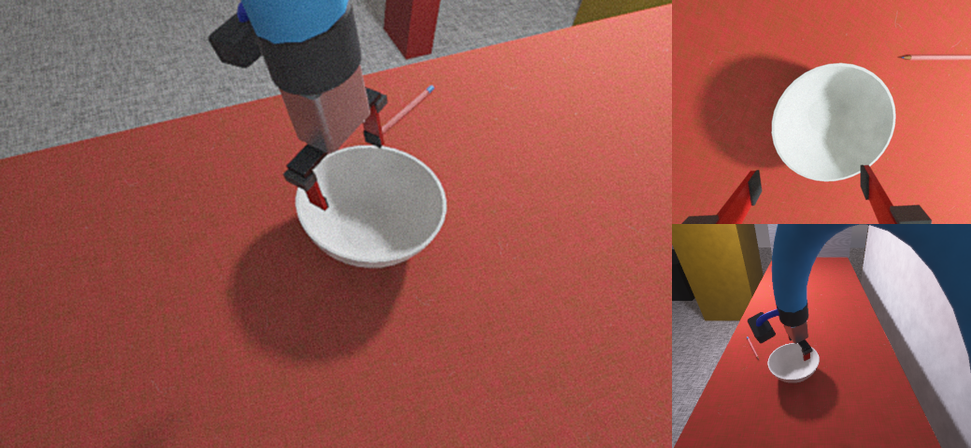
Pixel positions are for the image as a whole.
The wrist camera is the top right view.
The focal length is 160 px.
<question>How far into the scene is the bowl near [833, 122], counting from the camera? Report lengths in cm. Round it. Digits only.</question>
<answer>25</answer>
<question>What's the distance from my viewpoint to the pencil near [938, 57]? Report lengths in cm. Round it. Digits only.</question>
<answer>24</answer>
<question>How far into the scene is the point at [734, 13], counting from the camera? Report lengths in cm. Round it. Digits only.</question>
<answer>19</answer>
